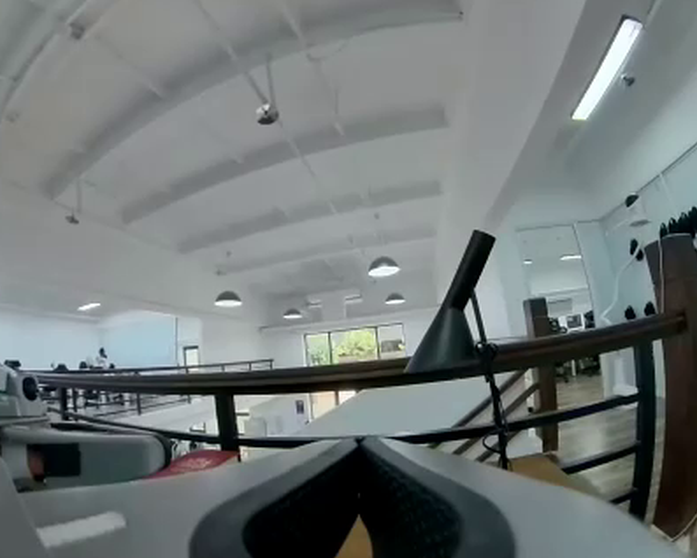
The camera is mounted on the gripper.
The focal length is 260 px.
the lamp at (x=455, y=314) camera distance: 51 cm.
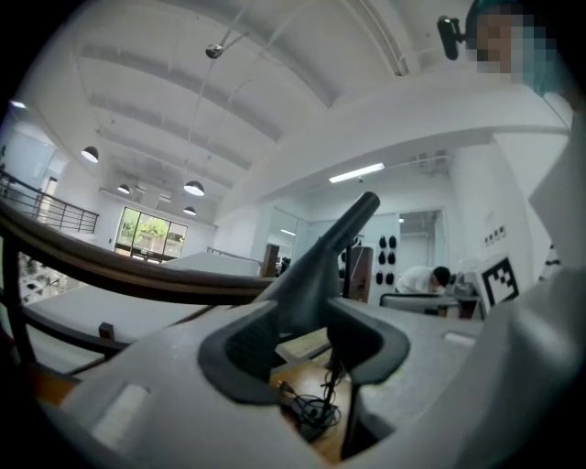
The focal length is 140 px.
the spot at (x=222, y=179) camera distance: 472 cm.
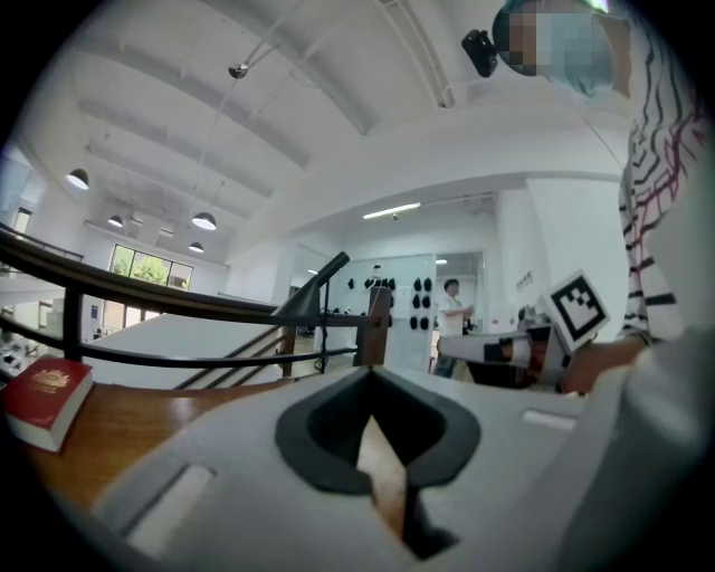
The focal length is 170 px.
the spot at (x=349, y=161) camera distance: 212 cm.
